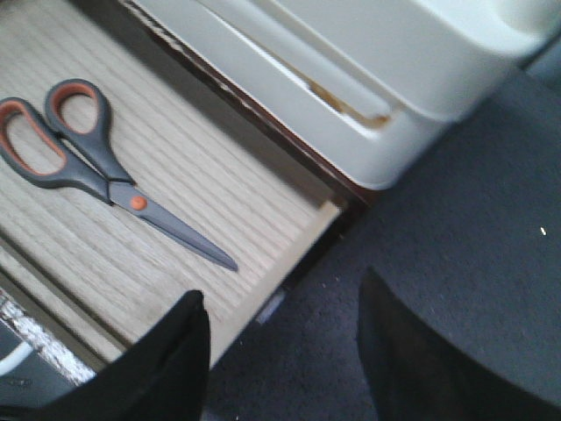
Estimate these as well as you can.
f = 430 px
- how far is the scissors off the gripper centerline, left or right in inches?
- 4.5 inches to the left
- Distance the end effector must still advance to draw level with the scissors in inches?
- 6.8 inches
